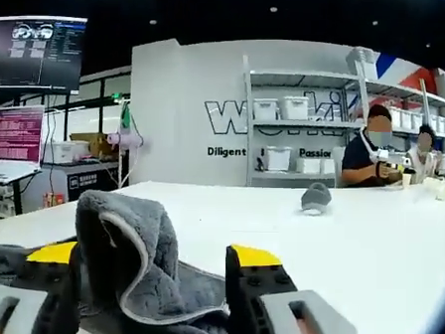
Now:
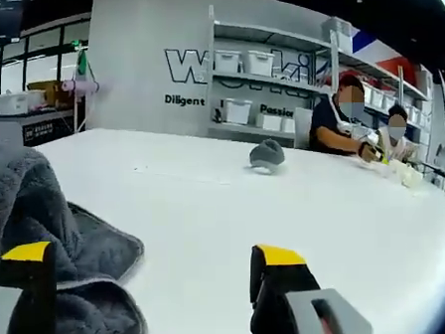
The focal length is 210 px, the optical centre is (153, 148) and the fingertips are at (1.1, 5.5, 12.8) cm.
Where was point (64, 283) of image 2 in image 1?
[177, 317]
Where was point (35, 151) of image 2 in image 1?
[158, 203]
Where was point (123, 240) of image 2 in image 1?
[211, 279]
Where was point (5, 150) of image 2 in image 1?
[140, 202]
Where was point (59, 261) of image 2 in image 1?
[173, 298]
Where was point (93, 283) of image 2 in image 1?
[204, 314]
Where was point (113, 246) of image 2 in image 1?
[205, 285]
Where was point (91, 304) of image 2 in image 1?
[204, 331]
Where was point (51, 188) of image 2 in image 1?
[170, 235]
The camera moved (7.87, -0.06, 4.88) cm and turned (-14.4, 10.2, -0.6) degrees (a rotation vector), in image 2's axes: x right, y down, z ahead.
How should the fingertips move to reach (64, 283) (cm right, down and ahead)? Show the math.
Same point in image 1: (177, 317)
Lens distortion: too large to triangulate
Depth by eye ≈ 15.8 cm
Right of the camera ≈ -8.7 cm
Down from the camera ≈ 13.1 cm
Offset = (right, down, depth) - fingertips = (-8.7, 13.1, 15.8) - (1.1, 5.5, 12.8) = (-9.8, 7.6, 3.0) cm
Between the fingers? no
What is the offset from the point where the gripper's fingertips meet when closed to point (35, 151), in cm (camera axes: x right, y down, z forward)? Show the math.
Same point in image 1: (158, 203)
Lens distortion: too large to triangulate
Depth by eye ≈ 17.9 cm
Right of the camera ≈ -11.4 cm
Down from the camera ≈ 0.3 cm
Offset = (right, down, depth) - fingertips = (-11.4, 0.3, 17.9) - (1.1, 5.5, 12.8) = (-12.5, -5.2, 5.1) cm
Between the fingers? no
